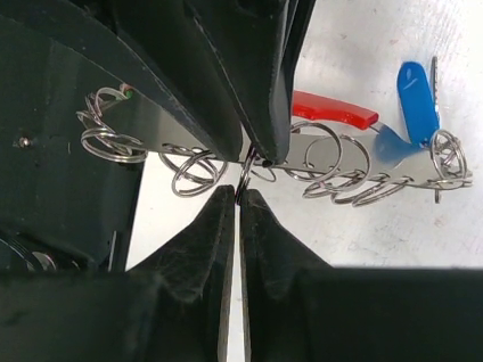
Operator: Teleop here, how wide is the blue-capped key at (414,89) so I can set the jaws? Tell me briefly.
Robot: Best guess: 1.6 centimeters.
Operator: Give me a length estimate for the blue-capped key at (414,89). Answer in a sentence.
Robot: I'd guess 4.7 centimeters.
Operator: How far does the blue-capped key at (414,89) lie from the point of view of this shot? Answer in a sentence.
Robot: I'd say 24.6 centimeters.
